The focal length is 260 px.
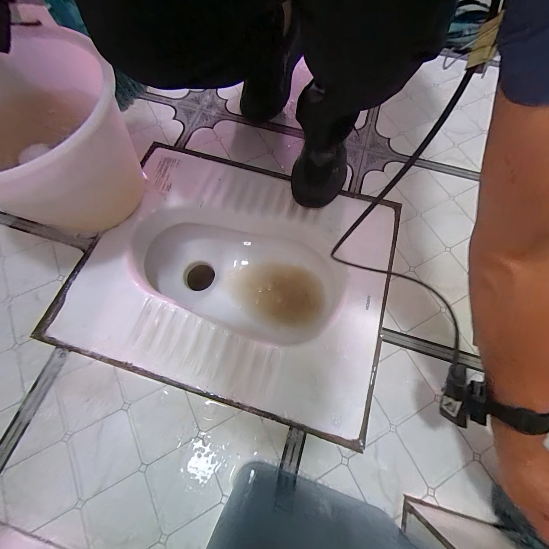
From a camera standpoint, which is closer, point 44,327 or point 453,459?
point 453,459

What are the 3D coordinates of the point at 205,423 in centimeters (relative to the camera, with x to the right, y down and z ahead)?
(-10.5, 22.6, 38.8)

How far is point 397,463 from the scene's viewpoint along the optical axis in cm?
37.5

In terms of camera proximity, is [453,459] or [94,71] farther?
[94,71]

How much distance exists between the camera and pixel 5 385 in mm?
391

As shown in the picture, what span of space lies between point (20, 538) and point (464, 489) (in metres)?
0.602

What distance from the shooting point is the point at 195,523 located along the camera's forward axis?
13.53 inches

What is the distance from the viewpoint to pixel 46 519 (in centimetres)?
33.7

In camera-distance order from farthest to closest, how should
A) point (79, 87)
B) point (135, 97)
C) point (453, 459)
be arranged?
point (135, 97), point (79, 87), point (453, 459)

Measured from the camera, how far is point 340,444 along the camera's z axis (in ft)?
1.260

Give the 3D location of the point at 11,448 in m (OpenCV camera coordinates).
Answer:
(-0.374, 0.247, 0.362)

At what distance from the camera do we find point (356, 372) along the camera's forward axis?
0.422 metres

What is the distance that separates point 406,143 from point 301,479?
27.33 inches

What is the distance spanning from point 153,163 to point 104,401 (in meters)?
0.470

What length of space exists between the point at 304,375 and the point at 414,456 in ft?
0.640

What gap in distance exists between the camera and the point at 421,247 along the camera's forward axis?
0.502m

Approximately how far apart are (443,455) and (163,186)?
2.262 ft

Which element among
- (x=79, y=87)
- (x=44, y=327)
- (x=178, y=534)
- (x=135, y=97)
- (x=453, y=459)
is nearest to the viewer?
(x=178, y=534)

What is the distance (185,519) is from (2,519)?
0.782ft

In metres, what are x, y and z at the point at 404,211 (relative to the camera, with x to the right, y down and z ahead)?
(0.269, -0.130, 0.528)

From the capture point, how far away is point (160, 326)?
448 millimetres

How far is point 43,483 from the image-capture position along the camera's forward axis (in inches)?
13.80
